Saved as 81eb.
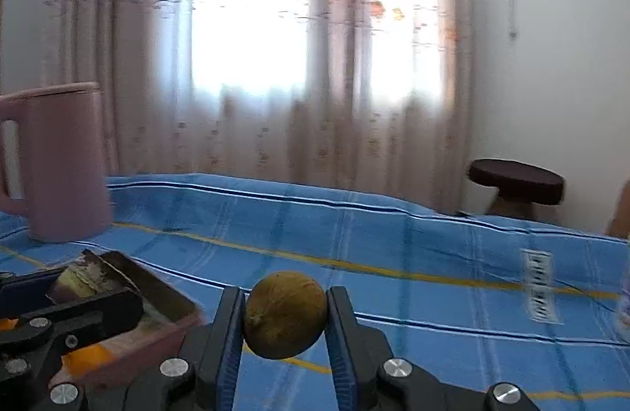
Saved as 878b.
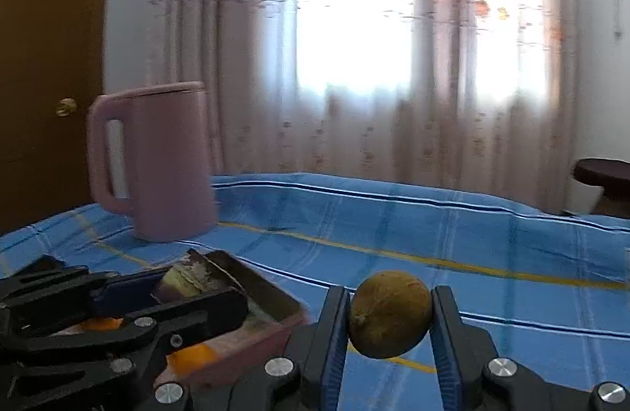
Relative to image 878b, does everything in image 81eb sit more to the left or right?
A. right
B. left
B. left
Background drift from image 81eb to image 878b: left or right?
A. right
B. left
A. right
